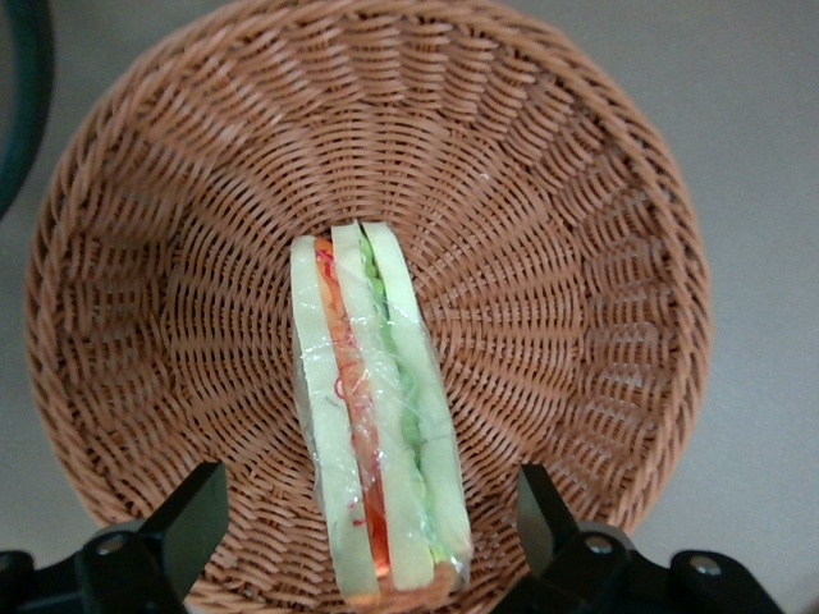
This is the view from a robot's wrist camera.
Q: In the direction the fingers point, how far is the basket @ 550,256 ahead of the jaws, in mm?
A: ~95 millimetres
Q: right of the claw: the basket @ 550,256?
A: Yes
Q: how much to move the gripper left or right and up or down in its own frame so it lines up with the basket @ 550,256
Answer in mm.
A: Right by 81 millimetres, up by 66 millimetres
